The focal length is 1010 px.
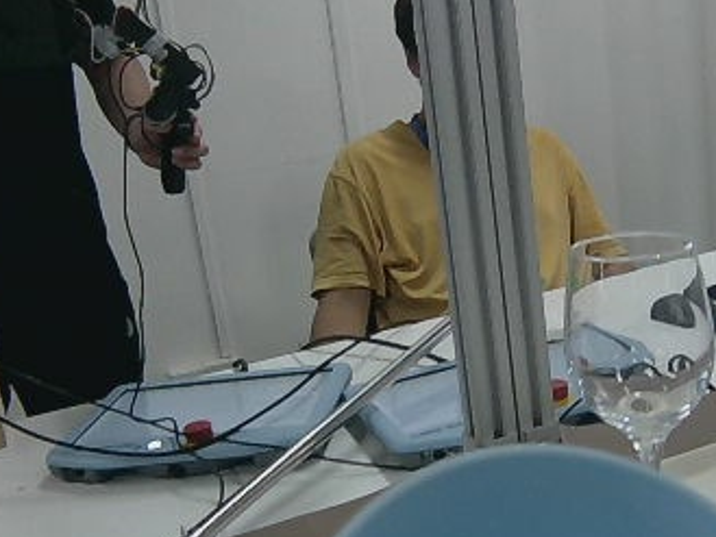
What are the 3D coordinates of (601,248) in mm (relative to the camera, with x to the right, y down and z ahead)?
(124, -10, 508)

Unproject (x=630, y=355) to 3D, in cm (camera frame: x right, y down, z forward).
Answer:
(13.4, 4.3, 48.8)

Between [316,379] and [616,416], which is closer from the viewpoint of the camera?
[616,416]

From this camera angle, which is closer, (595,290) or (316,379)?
(595,290)

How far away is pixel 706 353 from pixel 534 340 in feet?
0.687

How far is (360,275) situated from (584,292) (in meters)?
1.227

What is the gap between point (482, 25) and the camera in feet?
2.121

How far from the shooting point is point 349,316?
1.707m

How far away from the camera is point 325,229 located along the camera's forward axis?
176.1cm

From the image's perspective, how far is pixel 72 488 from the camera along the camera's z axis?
1.048m

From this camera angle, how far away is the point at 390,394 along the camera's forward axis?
109.6cm

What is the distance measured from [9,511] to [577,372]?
70.0 cm

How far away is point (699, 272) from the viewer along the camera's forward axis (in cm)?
48.9

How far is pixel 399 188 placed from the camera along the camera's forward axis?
1.732 m

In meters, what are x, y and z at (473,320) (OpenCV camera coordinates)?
(0.079, 0.036, 0.685)

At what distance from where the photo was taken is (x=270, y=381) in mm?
1192

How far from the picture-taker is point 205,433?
1.032 m

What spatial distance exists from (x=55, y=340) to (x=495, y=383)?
3.356 ft

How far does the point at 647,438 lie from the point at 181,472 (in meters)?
0.625

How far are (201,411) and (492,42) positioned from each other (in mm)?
624
